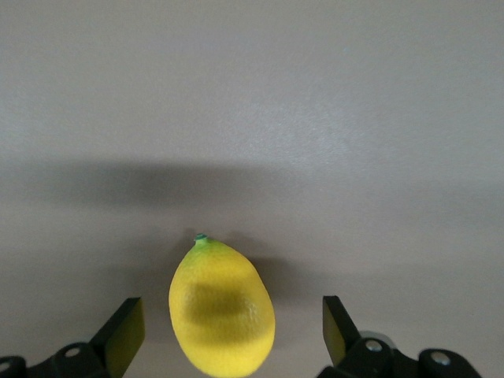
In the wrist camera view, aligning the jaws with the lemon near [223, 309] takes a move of 0.2in to the left and 0.3in down.
